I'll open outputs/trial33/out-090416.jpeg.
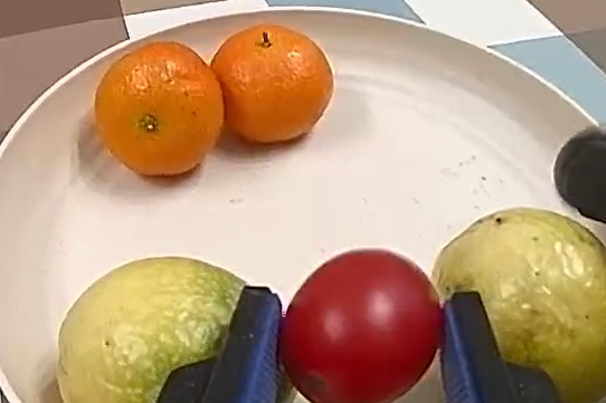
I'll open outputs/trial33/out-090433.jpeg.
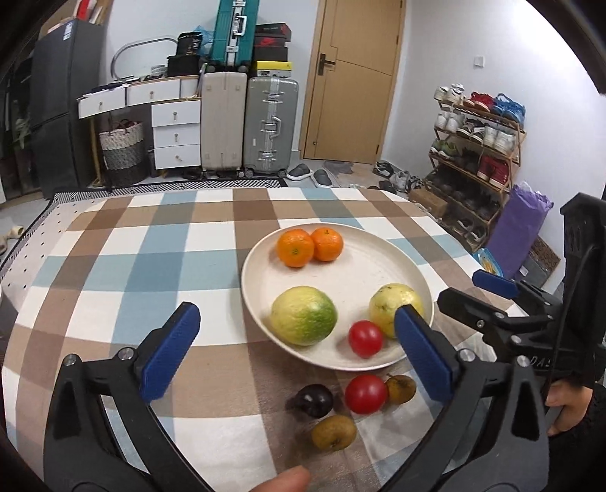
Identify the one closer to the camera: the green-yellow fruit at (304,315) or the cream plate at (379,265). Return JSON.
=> {"value": "green-yellow fruit"}
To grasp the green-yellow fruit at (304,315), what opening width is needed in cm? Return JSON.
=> {"value_cm": 6.2}
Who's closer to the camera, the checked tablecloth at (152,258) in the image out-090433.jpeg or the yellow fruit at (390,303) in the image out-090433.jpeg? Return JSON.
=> {"value": "yellow fruit"}
